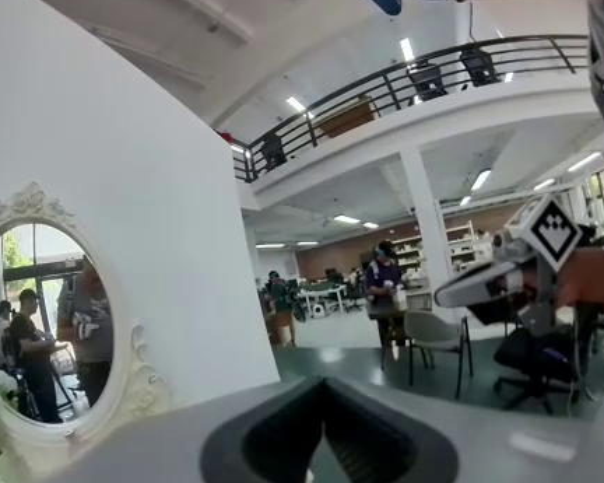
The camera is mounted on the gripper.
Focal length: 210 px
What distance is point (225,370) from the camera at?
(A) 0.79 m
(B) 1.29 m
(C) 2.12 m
A
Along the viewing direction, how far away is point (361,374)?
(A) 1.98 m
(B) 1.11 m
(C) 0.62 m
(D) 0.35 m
A
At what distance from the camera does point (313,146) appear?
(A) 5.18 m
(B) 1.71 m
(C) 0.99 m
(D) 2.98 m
D
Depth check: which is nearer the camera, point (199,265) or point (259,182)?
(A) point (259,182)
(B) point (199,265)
B
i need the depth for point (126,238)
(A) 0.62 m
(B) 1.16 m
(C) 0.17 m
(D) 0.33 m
A
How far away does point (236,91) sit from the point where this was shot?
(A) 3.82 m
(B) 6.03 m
A
